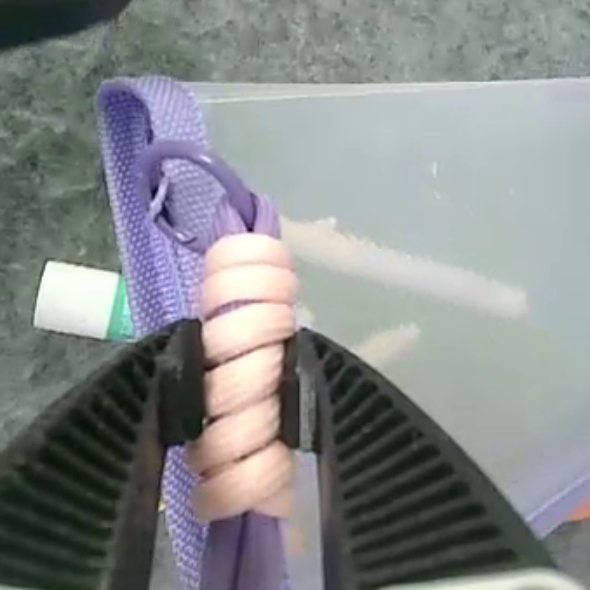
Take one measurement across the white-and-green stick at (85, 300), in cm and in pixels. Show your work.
Actual size ≈ 2.0 cm
Opposite edges: (78, 337), (92, 269)
Size in pixels = √((92 − 78)² + (337 − 269)²) = 69 px
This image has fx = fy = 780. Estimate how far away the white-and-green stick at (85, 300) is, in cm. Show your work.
Depth = focal length × actual size ÷ size in pixels = 780 × 2.0 ÷ 69 = 22.6 cm
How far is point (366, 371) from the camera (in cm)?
11.8
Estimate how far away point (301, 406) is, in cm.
12.3
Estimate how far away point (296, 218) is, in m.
0.243
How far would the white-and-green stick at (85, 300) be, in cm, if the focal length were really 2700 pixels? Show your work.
Depth = focal length × actual size ÷ size in pixels = 2700 × 2.0 ÷ 69 = 78.3 cm
